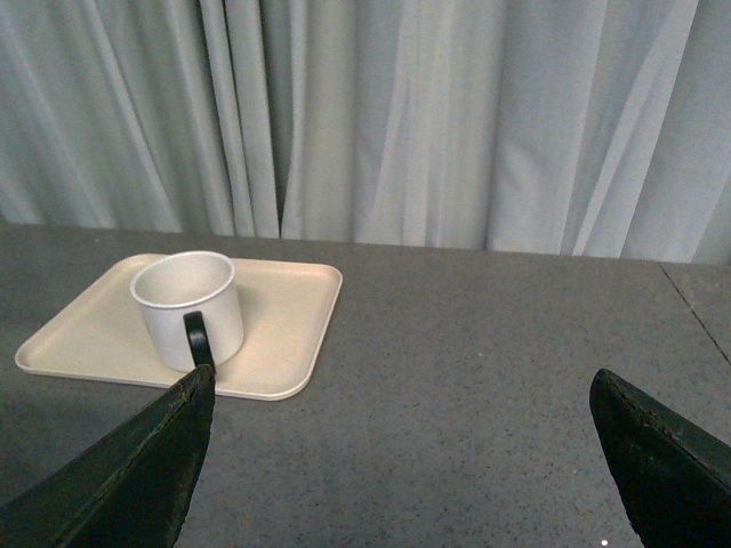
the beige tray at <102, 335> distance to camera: 19.6 in
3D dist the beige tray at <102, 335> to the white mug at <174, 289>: 4.4 in
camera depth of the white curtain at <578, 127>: 19.8 in
